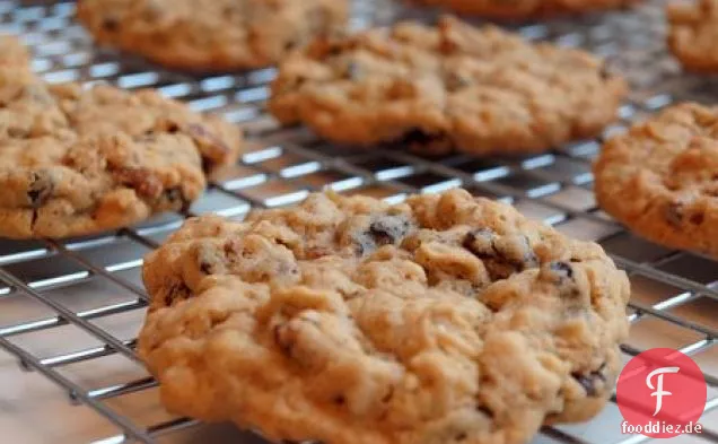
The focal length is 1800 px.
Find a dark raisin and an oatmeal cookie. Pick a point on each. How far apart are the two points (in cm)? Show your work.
Dark raisin: pixel (420, 137), depth ≈ 39.9 cm
Oatmeal cookie: pixel (445, 88), depth ≈ 41.2 cm
Offset in the image plane ≈ 1.3 cm
Depth offset = 41.2 − 39.9 = 1.3 cm
Distance = √(offset in the image plane² + depth offset²) = √(1.3² + 1.3²) = 1.8 cm
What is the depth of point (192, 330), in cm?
29.3
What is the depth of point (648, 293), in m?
0.34
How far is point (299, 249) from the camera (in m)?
0.32
